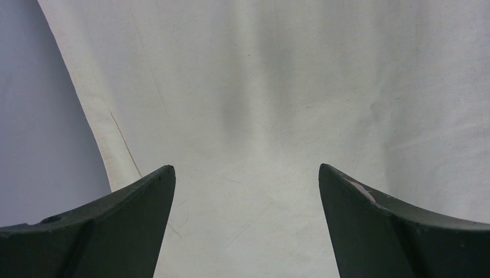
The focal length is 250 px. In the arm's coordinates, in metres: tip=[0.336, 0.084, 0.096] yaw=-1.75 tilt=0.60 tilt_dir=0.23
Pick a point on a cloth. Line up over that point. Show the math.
Cloth: pixel (244, 91)
Spot straight below the gripper: (270, 131)
Offset right in the image ~ -0.023 m
Offset up in the image ~ 0.036 m
Image right, in the arm's axes = (cos(yaw), sin(yaw)) = (cos(-1.75), sin(-1.75)) = (-0.178, -0.984)
Image up, in the arm's axes = (-sin(yaw), cos(yaw)) = (0.984, -0.178)
Move = offset right * image right + offset up * image up = -0.023 * (-0.178, -0.984) + 0.036 * (0.984, -0.178) = (0.040, 0.016) m
Goal = tip + move = (0.336, 0.084) + (0.040, 0.016) = (0.376, 0.100) m
Length of the move = sqrt(0.040**2 + 0.016**2) = 0.043 m
Lined up already (within 0.02 m)? 0.043 >= 0.02, so no
